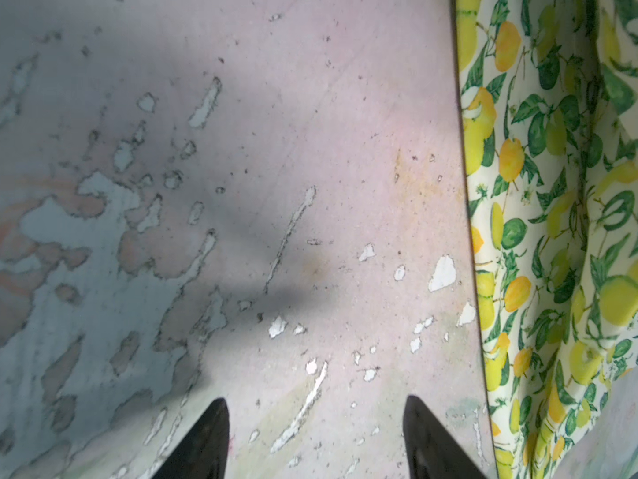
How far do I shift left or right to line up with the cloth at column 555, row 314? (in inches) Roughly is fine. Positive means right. +7
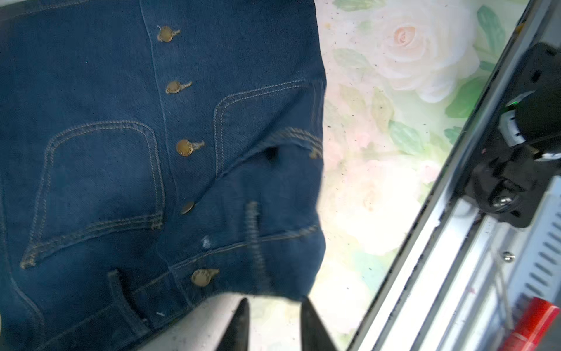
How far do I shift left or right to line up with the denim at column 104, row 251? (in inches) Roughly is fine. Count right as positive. -6
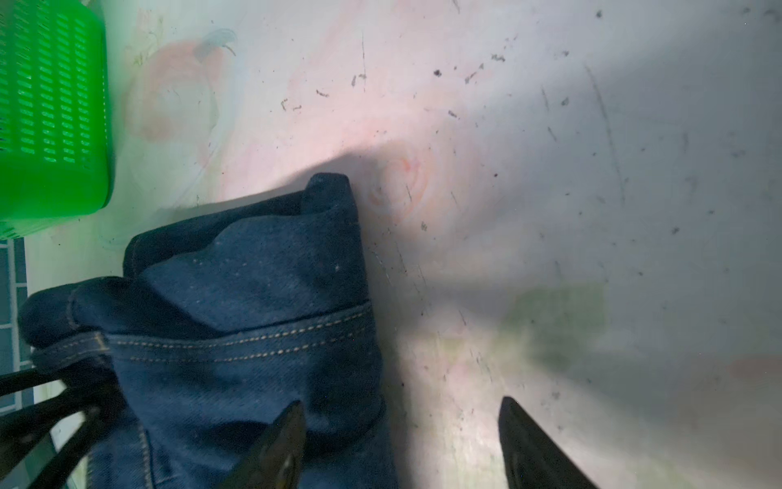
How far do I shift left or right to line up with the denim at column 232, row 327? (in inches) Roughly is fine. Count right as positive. -3
